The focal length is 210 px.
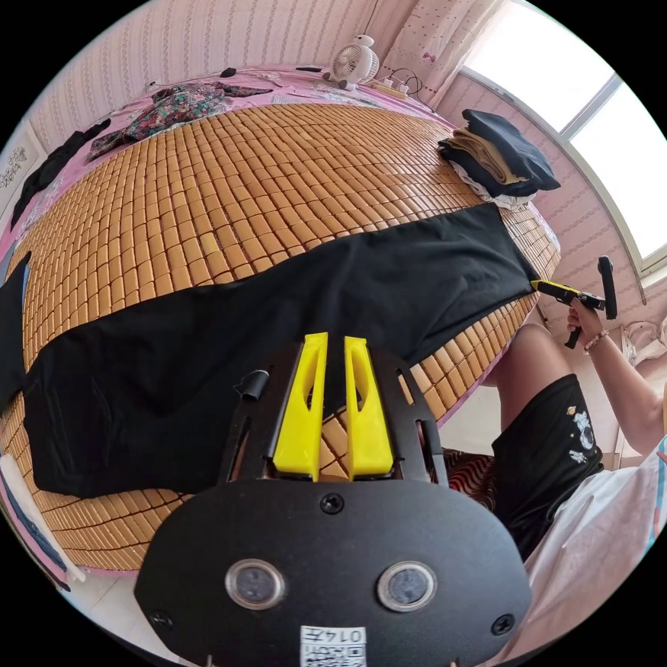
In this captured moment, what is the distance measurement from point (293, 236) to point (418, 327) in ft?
0.664

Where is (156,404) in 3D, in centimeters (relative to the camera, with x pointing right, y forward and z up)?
(-18.5, 17.2, -7.3)

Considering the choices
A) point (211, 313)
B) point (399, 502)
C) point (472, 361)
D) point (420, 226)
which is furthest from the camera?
point (420, 226)

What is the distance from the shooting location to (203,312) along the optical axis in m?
0.209

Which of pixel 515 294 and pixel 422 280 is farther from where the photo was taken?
pixel 515 294

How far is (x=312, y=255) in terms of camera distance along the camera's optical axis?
0.258m

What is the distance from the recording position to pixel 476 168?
0.400m

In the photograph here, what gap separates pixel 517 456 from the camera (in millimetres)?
237

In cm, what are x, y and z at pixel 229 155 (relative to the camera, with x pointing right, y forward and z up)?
(-20.3, 30.0, 34.1)

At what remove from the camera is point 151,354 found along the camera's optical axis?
7.20 inches

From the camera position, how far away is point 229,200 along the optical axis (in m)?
0.268

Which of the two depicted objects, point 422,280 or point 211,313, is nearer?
point 211,313

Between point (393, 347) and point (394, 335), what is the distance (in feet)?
0.050

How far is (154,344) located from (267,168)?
33.4 centimetres

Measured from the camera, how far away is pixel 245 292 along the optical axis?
22.5cm

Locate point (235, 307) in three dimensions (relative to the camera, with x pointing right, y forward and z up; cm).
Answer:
(-10.5, 21.8, 2.8)

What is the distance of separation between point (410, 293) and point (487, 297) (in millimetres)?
170

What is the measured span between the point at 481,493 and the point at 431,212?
1.793ft

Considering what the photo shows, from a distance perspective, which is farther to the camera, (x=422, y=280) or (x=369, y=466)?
(x=422, y=280)

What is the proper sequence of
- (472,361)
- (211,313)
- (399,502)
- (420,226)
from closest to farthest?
(399,502) < (211,313) < (472,361) < (420,226)

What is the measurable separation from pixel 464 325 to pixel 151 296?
42.4cm

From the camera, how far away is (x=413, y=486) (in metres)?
0.048

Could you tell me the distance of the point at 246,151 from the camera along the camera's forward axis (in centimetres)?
31.0
